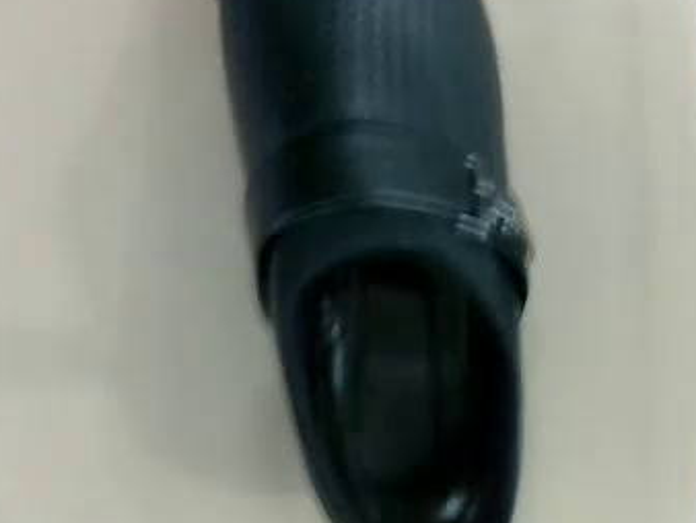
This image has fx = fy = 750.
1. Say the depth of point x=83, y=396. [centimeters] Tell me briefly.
The camera sees point x=83, y=396 at a depth of 28.4 cm.
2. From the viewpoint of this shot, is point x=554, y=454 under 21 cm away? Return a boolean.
False
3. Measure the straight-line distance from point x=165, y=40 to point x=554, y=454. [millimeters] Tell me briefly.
The distance from point x=165, y=40 to point x=554, y=454 is 223 mm.
